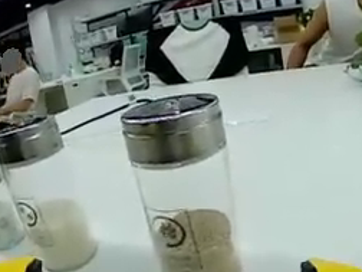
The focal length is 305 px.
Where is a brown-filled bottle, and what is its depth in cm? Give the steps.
Location: (181, 197)
Edge pixels: (142, 205), (231, 191)
Size in pixels = √((231 - 142)² + (205 - 191)²) = 90 px
Physical size ≈ 4.9 cm
Distance = focal length × physical size / size in pixels = 305 × 4.9 / 90 = 16.6 cm
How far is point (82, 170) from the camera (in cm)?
45.3
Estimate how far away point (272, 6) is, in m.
4.30
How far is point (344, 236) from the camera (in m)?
0.19
